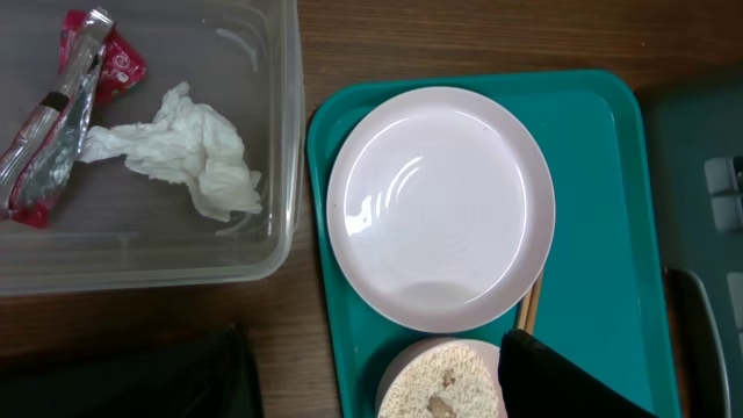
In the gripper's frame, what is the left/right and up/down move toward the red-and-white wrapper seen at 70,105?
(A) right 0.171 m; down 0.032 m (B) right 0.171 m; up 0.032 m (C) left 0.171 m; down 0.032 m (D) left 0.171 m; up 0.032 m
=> (D) left 0.171 m; up 0.032 m
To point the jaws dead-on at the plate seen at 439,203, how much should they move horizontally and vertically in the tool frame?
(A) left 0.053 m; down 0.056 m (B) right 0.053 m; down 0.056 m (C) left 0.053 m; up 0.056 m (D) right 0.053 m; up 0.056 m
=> (B) right 0.053 m; down 0.056 m
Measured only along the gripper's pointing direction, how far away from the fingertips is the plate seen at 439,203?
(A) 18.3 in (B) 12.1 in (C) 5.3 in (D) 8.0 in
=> (D) 8.0 in
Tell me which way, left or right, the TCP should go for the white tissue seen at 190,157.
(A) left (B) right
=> (A) left
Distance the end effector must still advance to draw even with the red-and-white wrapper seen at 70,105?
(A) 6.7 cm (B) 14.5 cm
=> (B) 14.5 cm
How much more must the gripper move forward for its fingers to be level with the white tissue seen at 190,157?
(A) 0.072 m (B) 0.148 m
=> (B) 0.148 m
